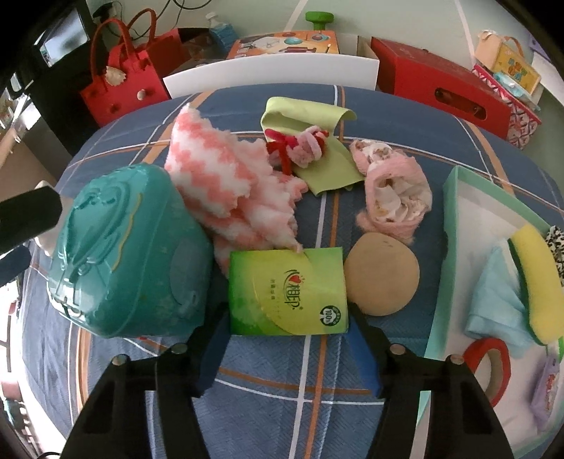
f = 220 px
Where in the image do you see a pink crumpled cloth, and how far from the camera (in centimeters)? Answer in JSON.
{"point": [395, 191], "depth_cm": 11.9}
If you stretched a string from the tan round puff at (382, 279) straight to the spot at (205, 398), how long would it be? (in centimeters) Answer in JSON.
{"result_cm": 13.3}
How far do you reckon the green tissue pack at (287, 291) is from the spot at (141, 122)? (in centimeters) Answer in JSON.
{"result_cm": 37.0}
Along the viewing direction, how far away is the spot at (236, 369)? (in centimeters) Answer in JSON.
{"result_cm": 11.5}
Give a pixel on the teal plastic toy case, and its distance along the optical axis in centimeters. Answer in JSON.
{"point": [120, 247], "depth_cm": 6.1}
